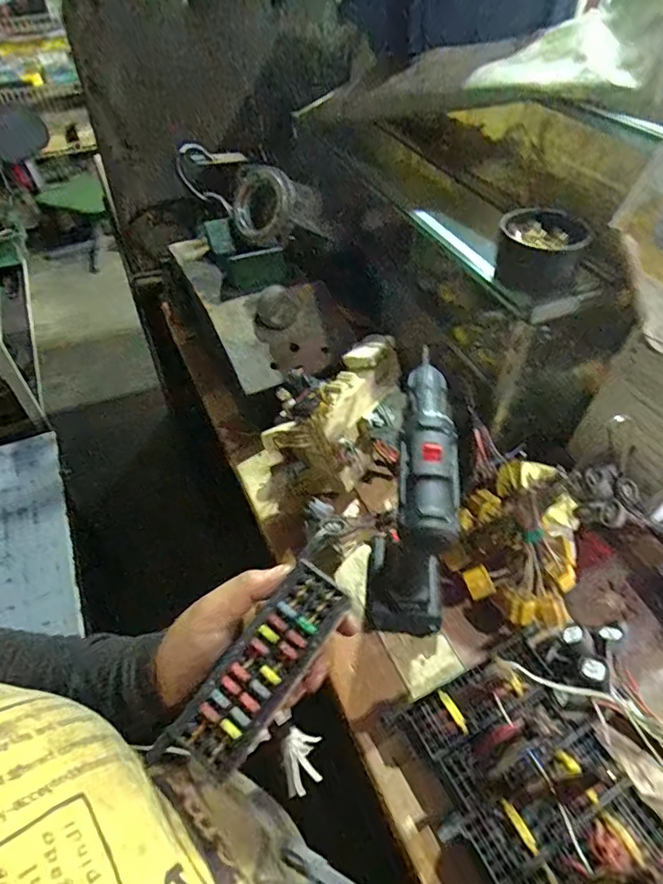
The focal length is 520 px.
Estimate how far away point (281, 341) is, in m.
0.70
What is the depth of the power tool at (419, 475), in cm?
51.2
